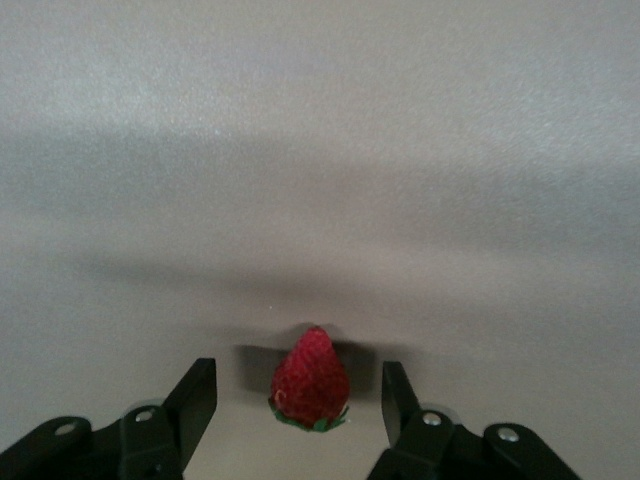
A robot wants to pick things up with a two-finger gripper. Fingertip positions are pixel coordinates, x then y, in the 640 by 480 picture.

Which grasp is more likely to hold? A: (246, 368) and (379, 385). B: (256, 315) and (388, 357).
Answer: A

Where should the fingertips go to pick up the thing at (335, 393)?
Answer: [[249, 360], [380, 390]]

